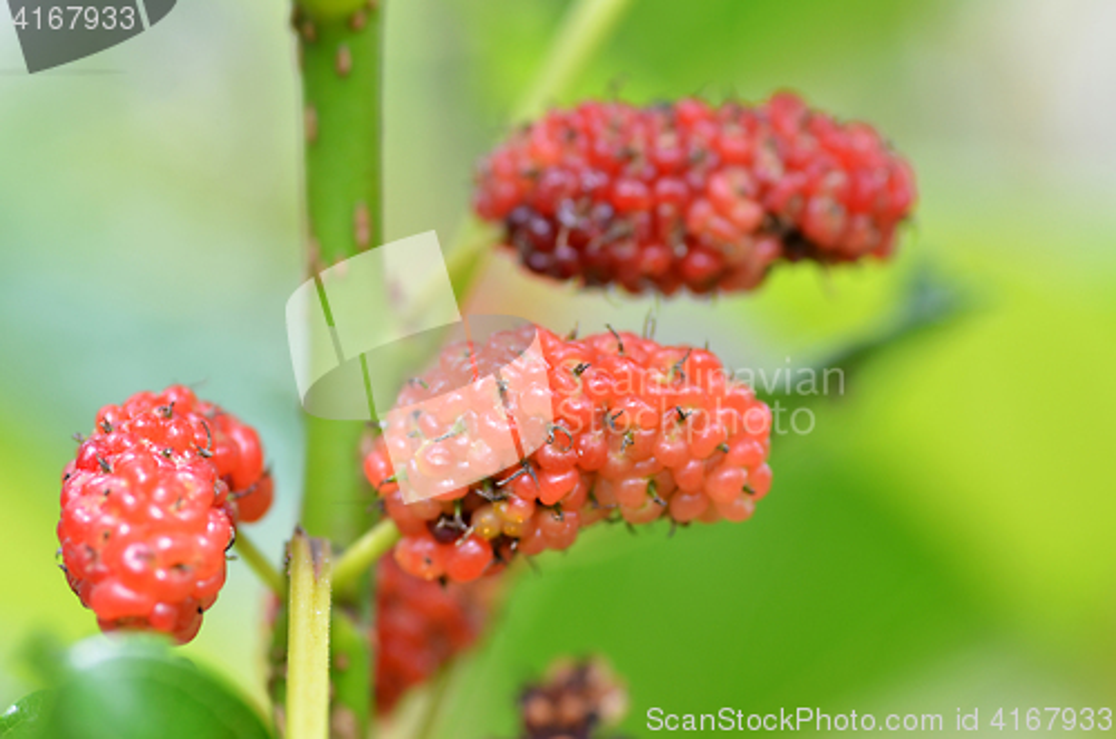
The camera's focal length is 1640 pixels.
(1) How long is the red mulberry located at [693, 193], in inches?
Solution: My estimate is 1.1 in.
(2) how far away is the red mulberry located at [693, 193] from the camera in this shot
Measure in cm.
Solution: About 10.1 cm from the camera.
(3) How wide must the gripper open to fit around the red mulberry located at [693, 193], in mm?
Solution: Roughly 12 mm.
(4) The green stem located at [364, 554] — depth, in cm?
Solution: The green stem located at [364, 554] sits about 8.7 cm away.
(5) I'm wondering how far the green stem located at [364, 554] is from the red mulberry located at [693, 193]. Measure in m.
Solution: The distance is about 0.031 m.
